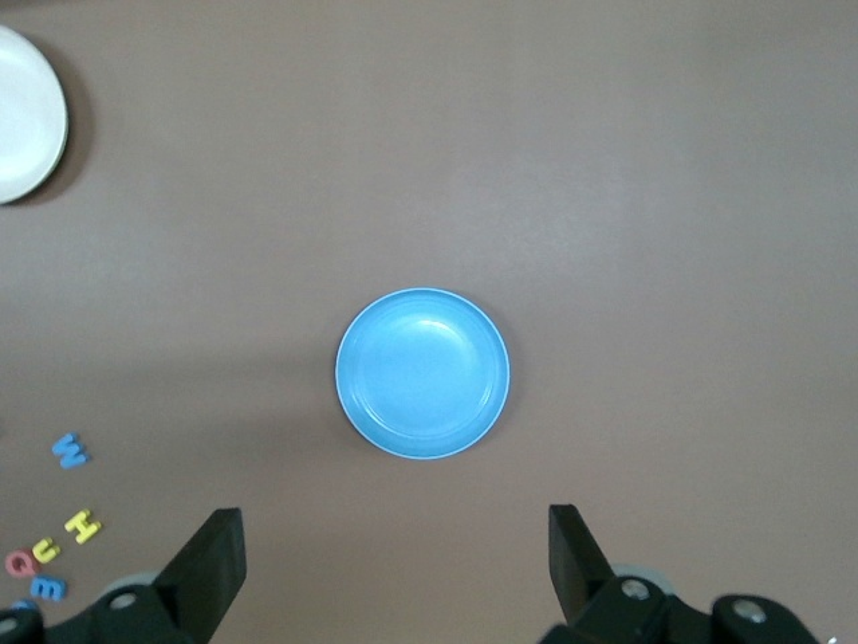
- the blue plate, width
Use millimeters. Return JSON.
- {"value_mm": 197}
